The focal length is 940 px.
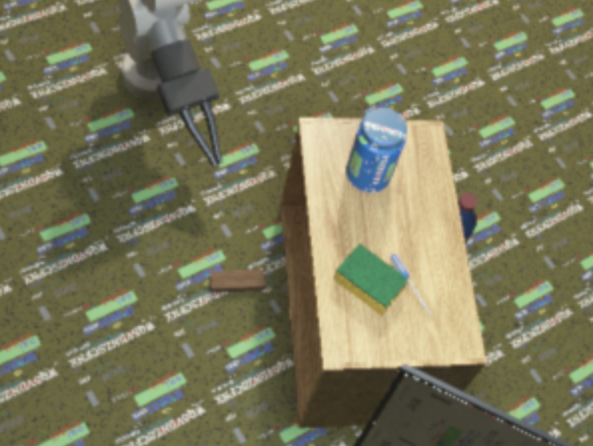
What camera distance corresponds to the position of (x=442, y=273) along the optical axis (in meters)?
1.406

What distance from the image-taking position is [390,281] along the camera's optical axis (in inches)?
53.13

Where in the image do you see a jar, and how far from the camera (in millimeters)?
[376, 151], 1365 millimeters

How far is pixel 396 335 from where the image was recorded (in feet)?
4.410

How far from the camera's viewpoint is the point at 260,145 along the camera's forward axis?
1802 mm

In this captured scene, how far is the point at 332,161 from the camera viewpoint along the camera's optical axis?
1.482 metres

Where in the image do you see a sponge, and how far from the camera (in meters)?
(370,279), 1.347 meters

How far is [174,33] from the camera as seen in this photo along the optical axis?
1604mm

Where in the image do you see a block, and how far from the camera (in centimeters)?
(236, 281), 163.1 centimeters

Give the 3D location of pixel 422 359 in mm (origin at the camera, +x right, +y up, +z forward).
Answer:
(180, -194, 1330)

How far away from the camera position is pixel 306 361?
1582mm

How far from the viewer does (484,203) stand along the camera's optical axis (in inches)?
71.00
